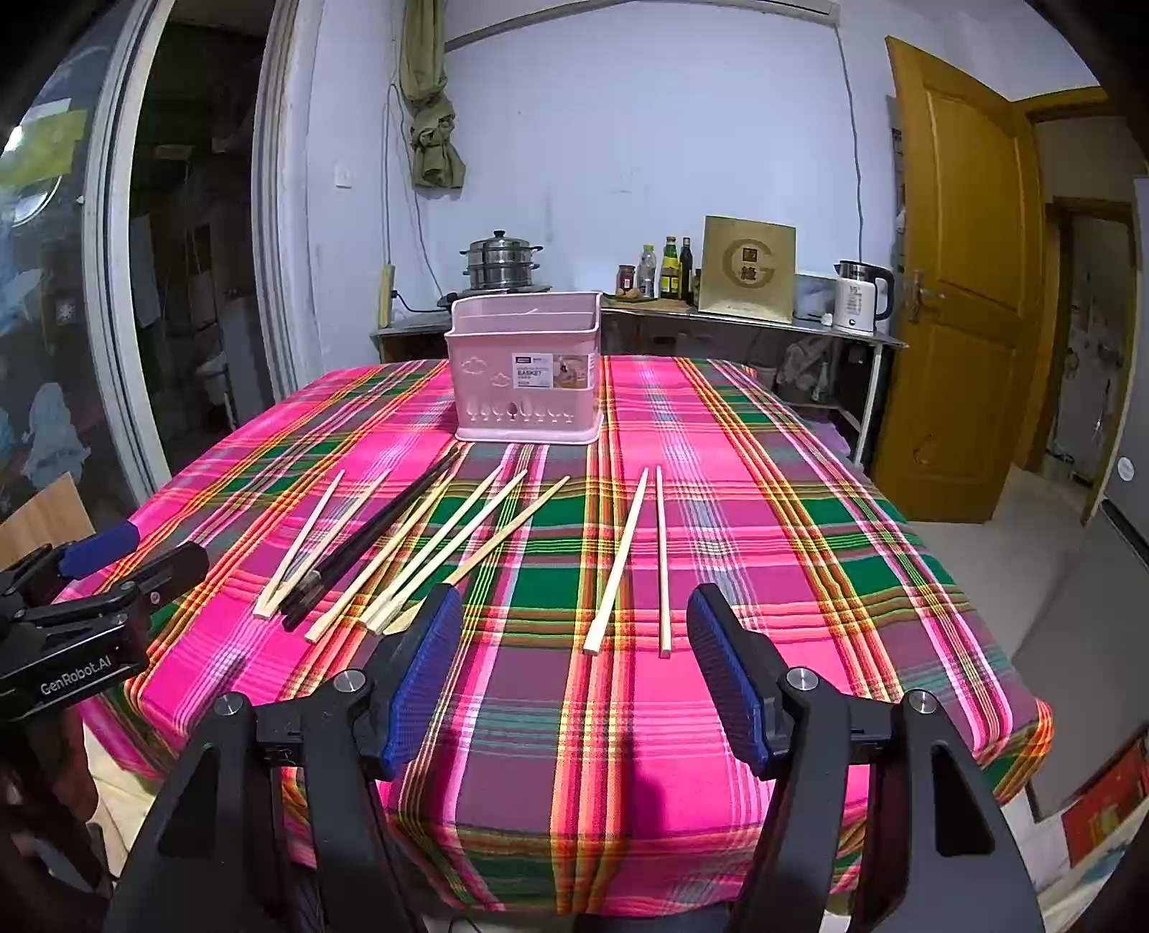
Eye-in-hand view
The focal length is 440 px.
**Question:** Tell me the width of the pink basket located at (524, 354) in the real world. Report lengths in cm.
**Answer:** around 14.4 cm

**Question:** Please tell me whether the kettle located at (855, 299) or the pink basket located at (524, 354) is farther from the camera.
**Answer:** the kettle

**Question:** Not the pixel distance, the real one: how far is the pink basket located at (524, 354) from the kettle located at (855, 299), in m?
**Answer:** around 1.238 m

